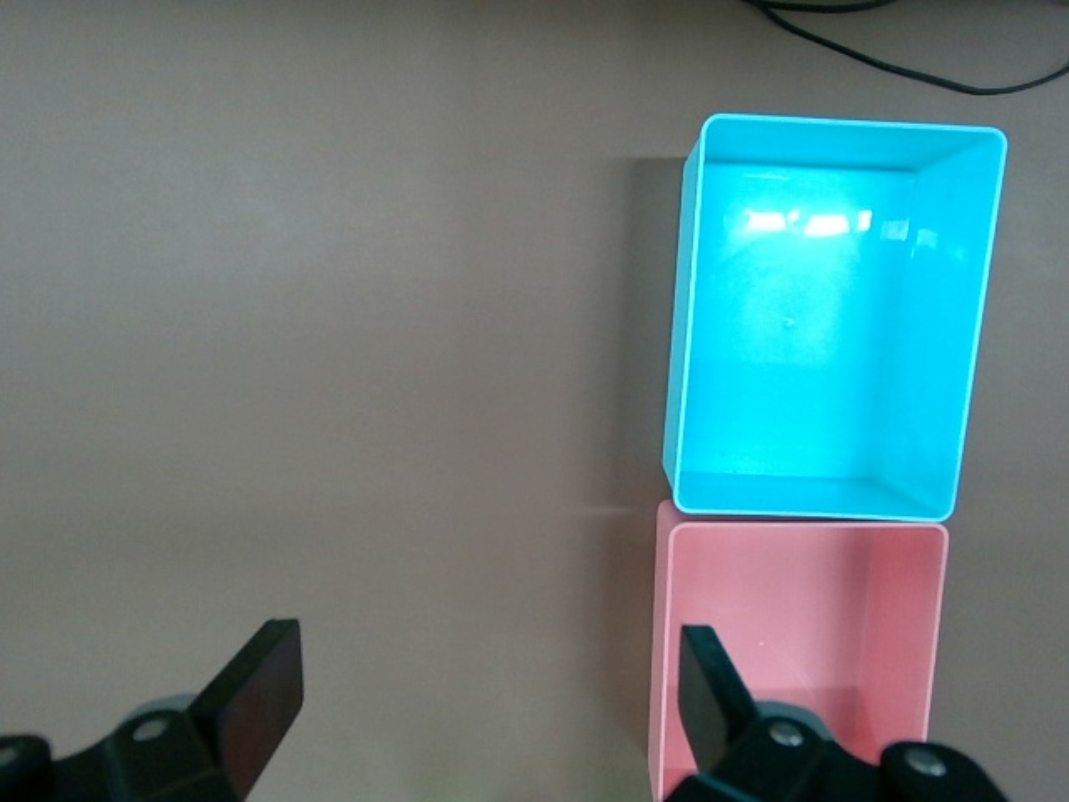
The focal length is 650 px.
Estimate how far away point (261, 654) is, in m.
0.130
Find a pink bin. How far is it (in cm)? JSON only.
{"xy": [822, 609], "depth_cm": 66.3}
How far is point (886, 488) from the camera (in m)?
0.622
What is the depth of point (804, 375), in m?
0.632
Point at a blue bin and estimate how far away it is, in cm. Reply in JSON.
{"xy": [837, 238], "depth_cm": 61.3}
